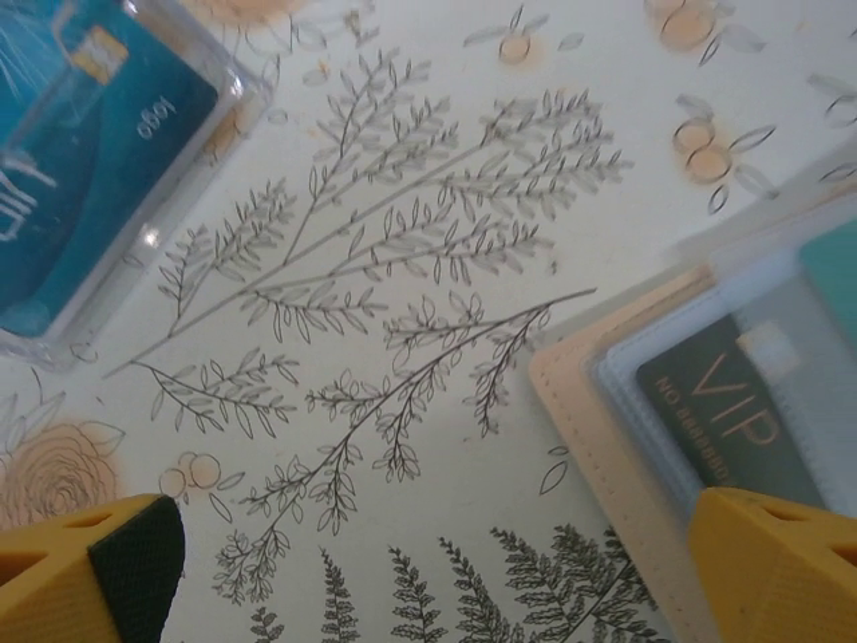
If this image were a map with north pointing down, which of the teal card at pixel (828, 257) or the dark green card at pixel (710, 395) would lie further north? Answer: the dark green card
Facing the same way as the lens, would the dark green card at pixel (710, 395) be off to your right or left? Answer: right
